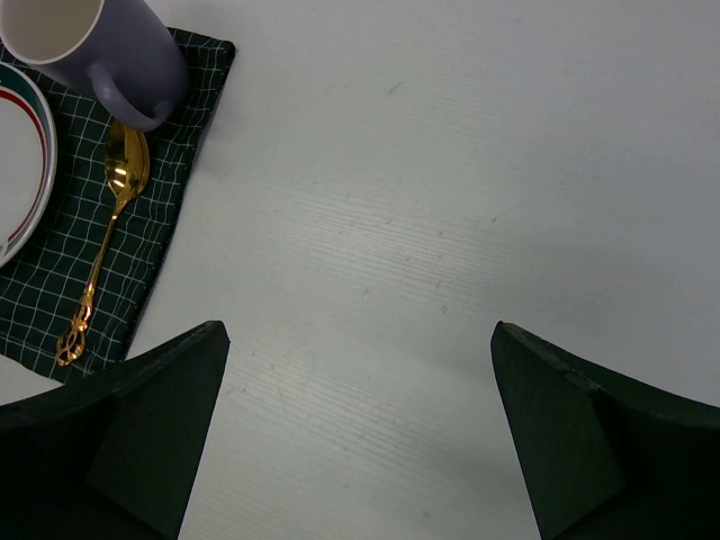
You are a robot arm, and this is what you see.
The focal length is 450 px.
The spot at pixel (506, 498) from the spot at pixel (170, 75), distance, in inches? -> approximately 14.5 in
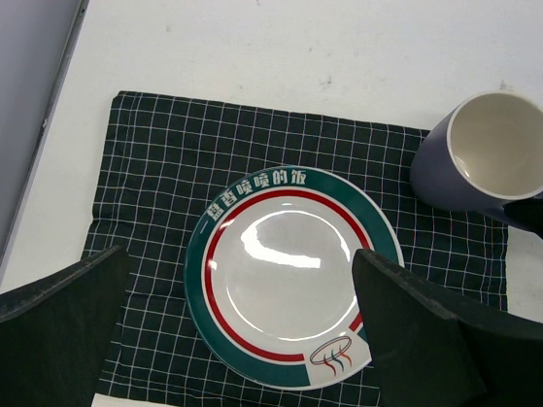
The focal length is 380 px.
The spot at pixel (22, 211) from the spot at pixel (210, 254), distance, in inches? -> approximately 7.9 in
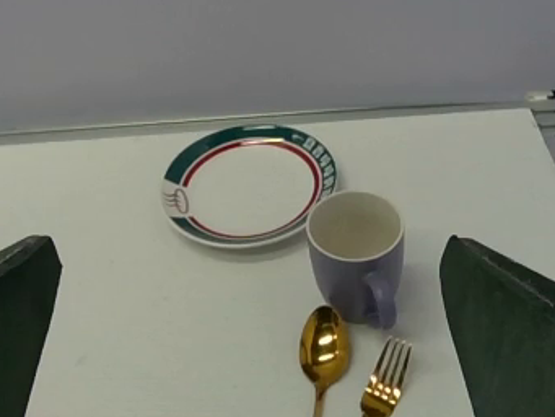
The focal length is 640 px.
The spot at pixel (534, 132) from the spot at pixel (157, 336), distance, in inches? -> approximately 19.1 in
